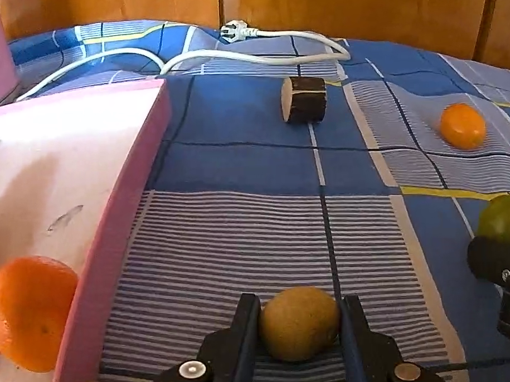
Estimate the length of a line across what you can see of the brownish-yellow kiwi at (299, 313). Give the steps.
Real size ≈ 2.6 cm
Endpoints: (299, 286), (299, 362)
Apparent size = 362 - 286 = 76 px
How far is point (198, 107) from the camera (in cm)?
24.0
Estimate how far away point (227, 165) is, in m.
0.196
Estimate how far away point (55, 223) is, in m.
0.145
